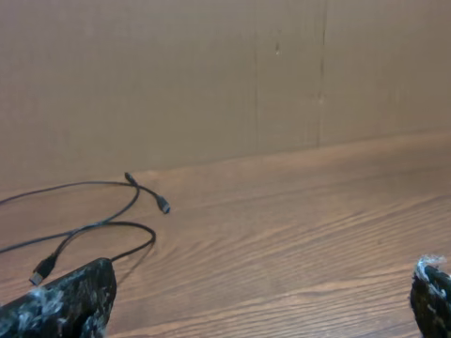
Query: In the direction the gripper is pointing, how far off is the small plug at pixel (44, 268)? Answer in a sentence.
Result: The fingertips would come level with the small plug at pixel (44, 268) after a forward move of 23.4 centimeters.
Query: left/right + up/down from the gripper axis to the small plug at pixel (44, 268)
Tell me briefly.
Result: It's 30.0 centimeters left and 22.6 centimeters down.
